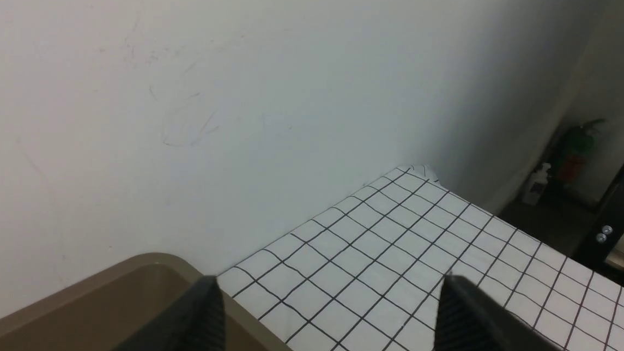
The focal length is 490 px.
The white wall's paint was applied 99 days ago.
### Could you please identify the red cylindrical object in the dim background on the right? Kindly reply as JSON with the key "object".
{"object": "fire extinguisher"}

### Which of the spot at pixel x=331, y=89 and the fire extinguisher at pixel x=577, y=147 is at the front, depth-wise? Answer in a sentence.
Between the spot at pixel x=331, y=89 and the fire extinguisher at pixel x=577, y=147, the one that comes first in depth is the spot at pixel x=331, y=89.

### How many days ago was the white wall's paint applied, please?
99 days

### Which is farther out, the spot at pixel x=347, y=246 or the spot at pixel x=67, y=342? Answer in a sentence.
In terms of distance to the camera, between the spot at pixel x=347, y=246 and the spot at pixel x=67, y=342 the larger belongs to the spot at pixel x=347, y=246.

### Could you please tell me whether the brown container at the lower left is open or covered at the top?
Open

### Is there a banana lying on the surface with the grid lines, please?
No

### Which lies at the greater depth: the spot at pixel x=60, y=220 or the spot at pixel x=413, y=234? Answer in a sentence.
Seen from the camera, of the spot at pixel x=60, y=220 and the spot at pixel x=413, y=234 the further one is the spot at pixel x=413, y=234.

### Could you estimate how far the spot at pixel x=89, y=255 is from the camera? Answer in a sentence.
The distance between the camera and the spot at pixel x=89, y=255 comes out to 415 millimeters.

